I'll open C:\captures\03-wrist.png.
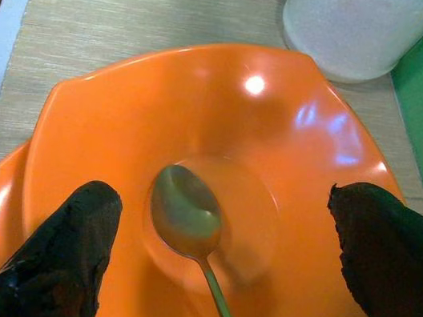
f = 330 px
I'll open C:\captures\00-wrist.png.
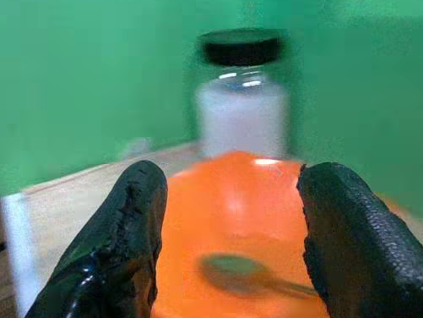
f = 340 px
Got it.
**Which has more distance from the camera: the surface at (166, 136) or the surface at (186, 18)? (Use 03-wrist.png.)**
the surface at (186, 18)

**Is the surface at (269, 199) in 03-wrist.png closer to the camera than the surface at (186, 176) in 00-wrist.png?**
yes

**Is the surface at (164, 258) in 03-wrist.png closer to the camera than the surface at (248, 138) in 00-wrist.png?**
yes

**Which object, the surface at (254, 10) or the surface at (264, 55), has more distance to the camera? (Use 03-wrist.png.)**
the surface at (254, 10)

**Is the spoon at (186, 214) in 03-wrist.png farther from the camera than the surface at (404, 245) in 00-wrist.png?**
yes

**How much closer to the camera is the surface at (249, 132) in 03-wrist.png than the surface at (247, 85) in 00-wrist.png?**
16.1 centimeters

